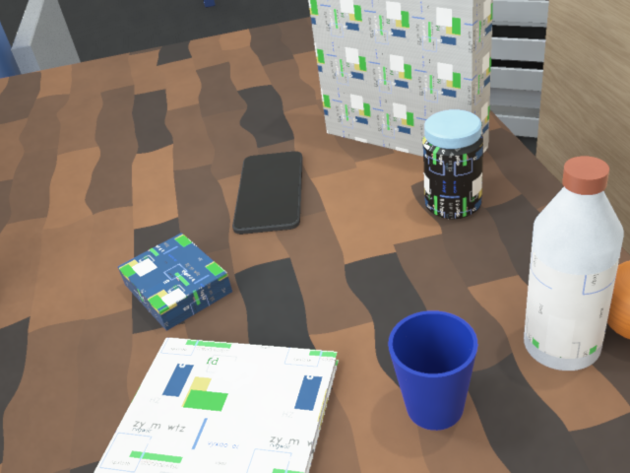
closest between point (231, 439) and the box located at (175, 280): Point (231, 439)
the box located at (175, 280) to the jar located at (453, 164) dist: 29.9 cm
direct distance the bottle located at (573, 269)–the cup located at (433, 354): 12.8 cm
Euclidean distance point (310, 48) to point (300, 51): 1.8 cm
